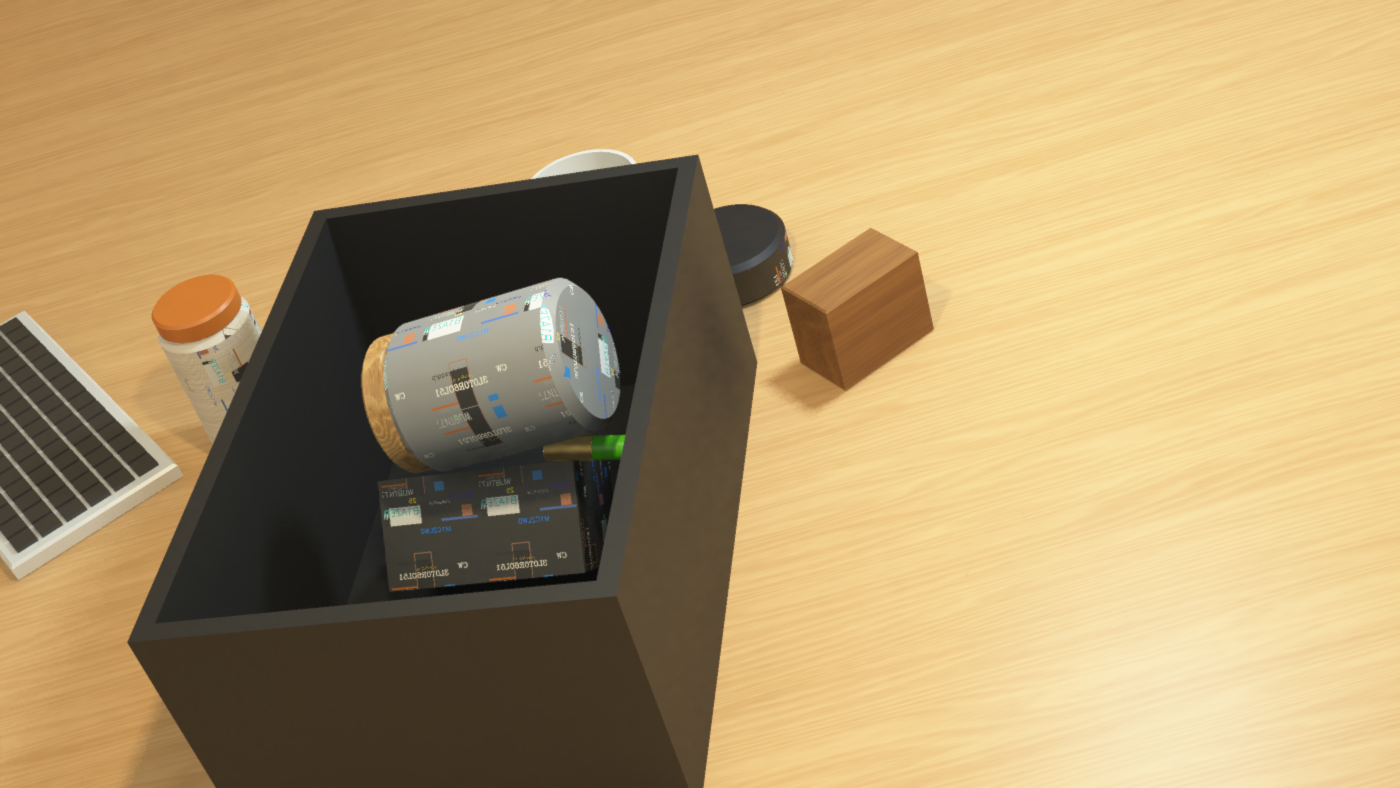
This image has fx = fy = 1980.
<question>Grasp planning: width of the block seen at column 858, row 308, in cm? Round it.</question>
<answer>10 cm.</answer>
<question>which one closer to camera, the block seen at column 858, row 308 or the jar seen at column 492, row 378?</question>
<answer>The jar.</answer>
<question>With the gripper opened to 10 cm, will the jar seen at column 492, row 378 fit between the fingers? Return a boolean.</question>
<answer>True</answer>
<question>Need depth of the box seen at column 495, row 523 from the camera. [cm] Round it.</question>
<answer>115 cm.</answer>
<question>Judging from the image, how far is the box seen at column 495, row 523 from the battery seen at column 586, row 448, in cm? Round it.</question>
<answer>7 cm.</answer>
